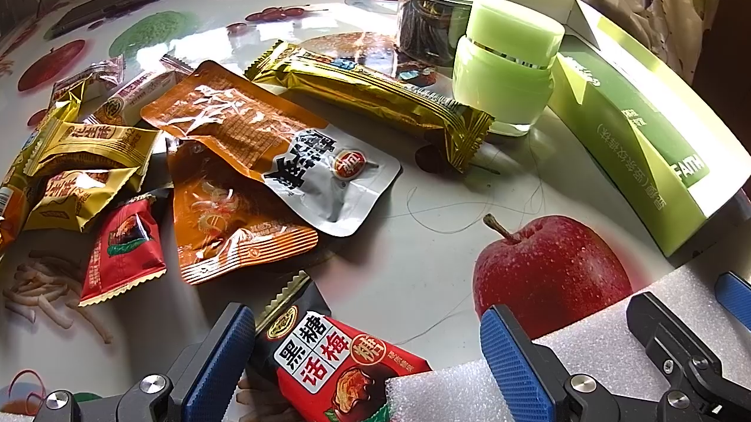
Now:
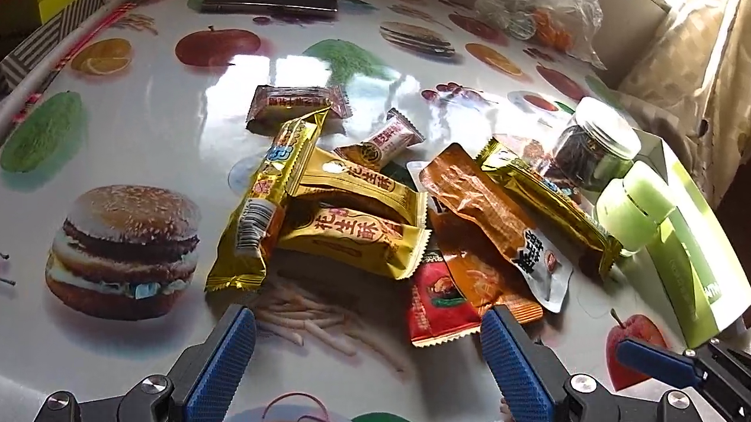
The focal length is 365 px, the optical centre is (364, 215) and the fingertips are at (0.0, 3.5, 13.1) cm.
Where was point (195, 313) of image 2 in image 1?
out of view
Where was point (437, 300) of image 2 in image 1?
[114, 247]
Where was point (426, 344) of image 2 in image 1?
[92, 302]
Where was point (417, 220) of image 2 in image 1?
[144, 160]
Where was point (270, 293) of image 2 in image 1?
[21, 275]
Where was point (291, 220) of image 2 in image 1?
[35, 200]
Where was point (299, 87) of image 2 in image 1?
[81, 72]
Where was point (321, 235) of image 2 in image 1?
[40, 205]
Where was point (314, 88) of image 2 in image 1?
[93, 66]
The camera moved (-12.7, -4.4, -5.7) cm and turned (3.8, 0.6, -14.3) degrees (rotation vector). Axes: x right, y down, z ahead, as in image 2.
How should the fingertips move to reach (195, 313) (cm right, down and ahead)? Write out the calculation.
Match in image 1: out of view, so can't triangulate
Depth ≈ 15.5 cm
Right of the camera ≈ -8.0 cm
Down from the camera ≈ 4.7 cm
From the fingertips = (right, down, depth) - fingertips = (-8.0, 4.7, 15.5) - (0.0, 3.5, 13.1) = (-8.0, 1.2, 2.4) cm
If I closed now, would that point be between the fingertips? no
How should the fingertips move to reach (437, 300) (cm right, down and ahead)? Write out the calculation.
Match in image 1: (114, 247)
Lens distortion: too large to triangulate
Depth ≈ 16.5 cm
Right of the camera ≈ 3.4 cm
Down from the camera ≈ 4.0 cm
From the fingertips = (right, down, depth) - fingertips = (3.4, 4.0, 16.5) - (0.0, 3.5, 13.1) = (3.4, 0.5, 3.4) cm
If I closed now, would that point be between the fingertips? no
